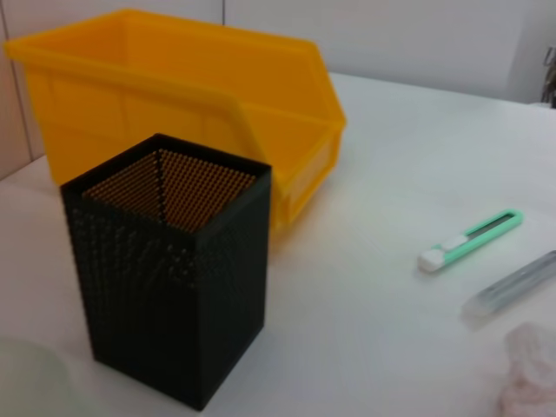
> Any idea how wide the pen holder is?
0.098m.
